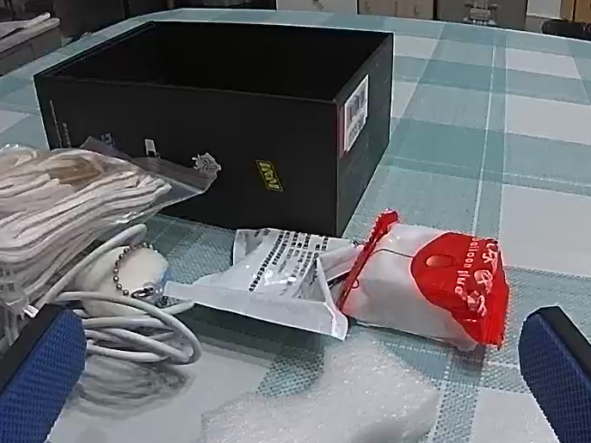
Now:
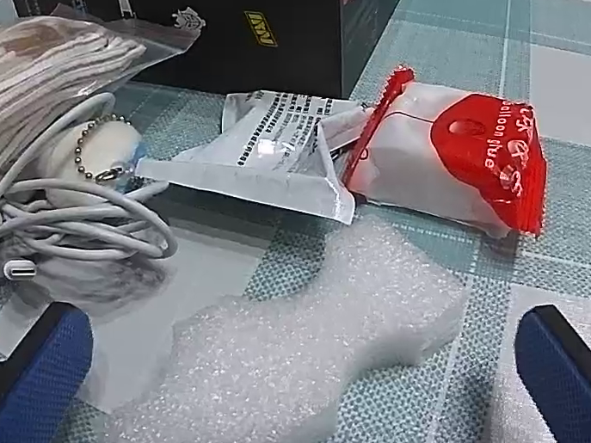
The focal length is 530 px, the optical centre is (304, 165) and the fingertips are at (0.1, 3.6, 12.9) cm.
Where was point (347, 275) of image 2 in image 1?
[342, 378]
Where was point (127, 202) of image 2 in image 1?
[162, 314]
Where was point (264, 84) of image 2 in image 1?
[270, 223]
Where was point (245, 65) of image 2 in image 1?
[252, 204]
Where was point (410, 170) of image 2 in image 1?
[394, 297]
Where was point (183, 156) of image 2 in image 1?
[203, 282]
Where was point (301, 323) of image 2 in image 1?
[307, 413]
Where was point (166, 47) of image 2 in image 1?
[188, 187]
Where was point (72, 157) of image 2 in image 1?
[111, 276]
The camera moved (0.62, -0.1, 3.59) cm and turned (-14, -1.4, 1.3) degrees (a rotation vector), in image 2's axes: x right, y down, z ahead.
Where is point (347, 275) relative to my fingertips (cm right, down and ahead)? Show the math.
Same point in image 1: (342, 378)
Lens distortion: too large to triangulate
Depth ≈ 12.9 cm
Right of the camera = (x - centre x) · depth / focal length = (347 - 304) · 12.9 / 530 = 1.0 cm
Down from the camera = (y - centre y) · depth / focal length = (275 - 165) · 12.9 / 530 = 2.7 cm
From the fingertips = (right, down, depth) - fingertips = (1.0, 2.7, 12.9) - (0.1, 3.6, 12.9) = (0.9, -0.9, 0.0) cm
Between the fingers? yes
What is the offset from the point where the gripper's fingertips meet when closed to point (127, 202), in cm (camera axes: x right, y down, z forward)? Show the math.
Same point in image 1: (162, 314)
Lens distortion: small
Without the rotation = (162, 314) rotated by (14, 1.4, -1.3) degrees = (183, 183)
Disparity in x = 183 - 127 = 56 px
Pixels from centre = 183 - 304 = -121 px
Depth = (focal length · move right - pixels from centre · move ahead) / disparity = (530 · 0.62 - (-121) · 3.59) / 56 = (328.6 - (-434.39)) / 56 = 762.99 / 56 = 13.6 cm
Right of the camera ≈ -4.7 cm
Down from the camera ≈ 1.0 cm
From the fingertips = (right, down, depth) - fingertips = (-4.7, 1.0, 13.6) - (0.1, 3.6, 12.9) = (-4.8, -2.6, 0.7) cm
Between the fingers? no
